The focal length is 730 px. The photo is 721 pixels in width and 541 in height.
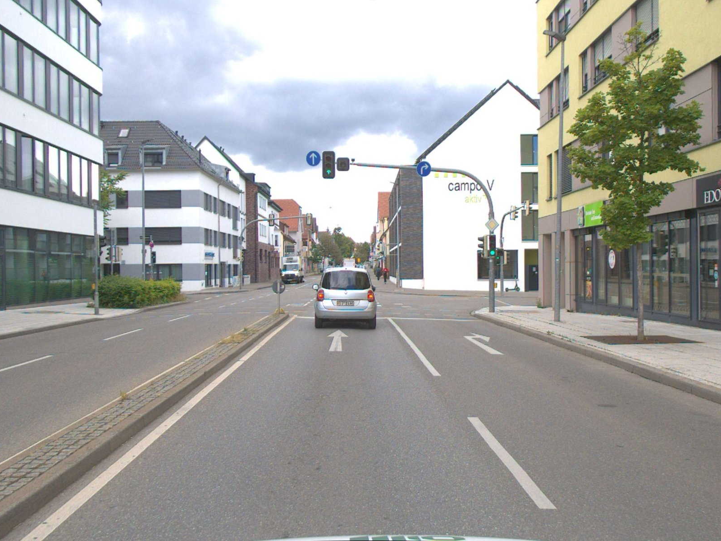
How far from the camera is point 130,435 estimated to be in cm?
654

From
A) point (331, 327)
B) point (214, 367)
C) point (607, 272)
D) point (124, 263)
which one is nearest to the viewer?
point (214, 367)

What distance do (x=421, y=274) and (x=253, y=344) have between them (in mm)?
44729

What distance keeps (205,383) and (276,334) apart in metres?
7.30

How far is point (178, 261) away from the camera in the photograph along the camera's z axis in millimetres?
57532

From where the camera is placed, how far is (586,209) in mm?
26781

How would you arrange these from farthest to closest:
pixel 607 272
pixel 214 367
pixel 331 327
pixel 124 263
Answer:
pixel 124 263 → pixel 607 272 → pixel 331 327 → pixel 214 367

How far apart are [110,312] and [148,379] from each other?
21687mm

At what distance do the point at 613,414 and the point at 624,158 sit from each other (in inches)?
340

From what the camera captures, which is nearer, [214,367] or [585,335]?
[214,367]

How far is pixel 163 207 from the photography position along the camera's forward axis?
57601mm

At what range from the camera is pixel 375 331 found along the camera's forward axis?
723 inches

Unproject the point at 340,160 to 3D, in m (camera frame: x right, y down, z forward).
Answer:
(-0.77, -4.17, 28.95)

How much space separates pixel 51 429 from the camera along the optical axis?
6.98 meters

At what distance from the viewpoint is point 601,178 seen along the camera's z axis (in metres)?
15.5

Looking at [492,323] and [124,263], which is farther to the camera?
[124,263]

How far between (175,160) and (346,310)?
42500 mm

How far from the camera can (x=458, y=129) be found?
5842 centimetres

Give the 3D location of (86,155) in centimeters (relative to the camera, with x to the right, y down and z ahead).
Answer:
(-1397, -560, 3725)

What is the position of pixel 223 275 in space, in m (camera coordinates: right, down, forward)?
(-12.66, 0.41, 67.24)

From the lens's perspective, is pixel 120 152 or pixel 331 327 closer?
pixel 331 327

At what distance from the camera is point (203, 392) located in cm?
888

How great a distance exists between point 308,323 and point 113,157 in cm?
4168
